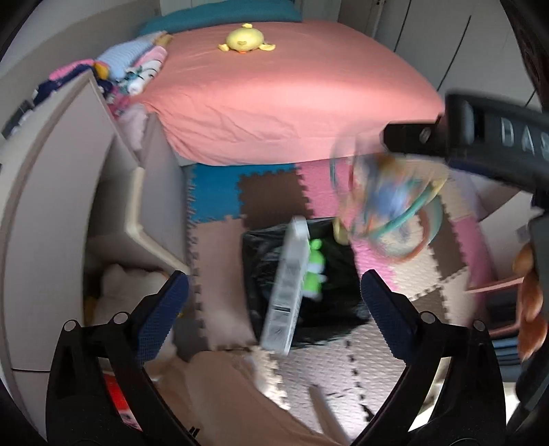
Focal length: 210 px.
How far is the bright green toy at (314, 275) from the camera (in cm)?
73.0
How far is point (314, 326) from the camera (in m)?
0.623
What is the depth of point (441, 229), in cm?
90.4
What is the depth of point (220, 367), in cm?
30.6
